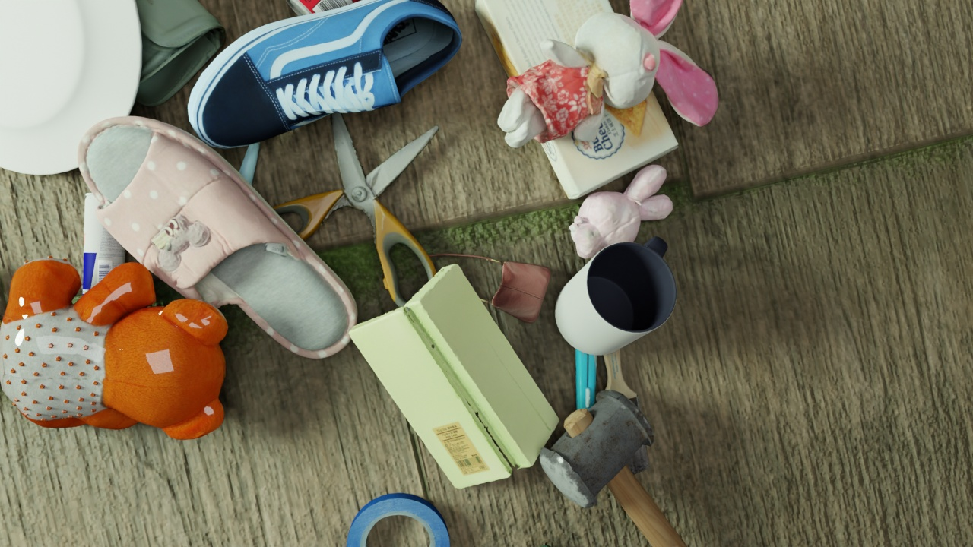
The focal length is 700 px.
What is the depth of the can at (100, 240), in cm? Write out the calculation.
Edge pixels: (89, 192), (85, 293)
Physical size across the line of sight ≈ 8.9 cm
Size in the image = √((89 − 85)² + (293 − 192)²) = 101 px
Depth = focal length × physical size ÷ size in the image = 700 × 8.9 ÷ 101 = 61.7 cm
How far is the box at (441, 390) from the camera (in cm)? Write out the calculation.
Edge pixels: (415, 294), (530, 467)
Physical size across the line of sight ≈ 18.3 cm
Size in the image = √((530 − 415)² + (467 − 294)²) = 208 px
Depth = focal length × physical size ÷ size in the image = 700 × 18.3 ÷ 208 = 61.6 cm
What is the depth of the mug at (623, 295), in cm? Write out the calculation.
Edge pixels: (558, 330), (670, 269)
Physical size across the line of sight ≈ 11.3 cm
Size in the image = √((670 − 558)² + (330 − 269)²) = 128 px
Depth = focal length × physical size ÷ size in the image = 700 × 11.3 ÷ 128 = 61.8 cm
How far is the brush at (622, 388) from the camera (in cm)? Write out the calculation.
Edge pixels: (609, 354), (645, 469)
Physical size across the line of sight ≈ 11.6 cm
Size in the image = √((645 − 609)² + (469 − 354)²) = 121 px
Depth = focal length × physical size ÷ size in the image = 700 × 11.6 ÷ 121 = 67.1 cm
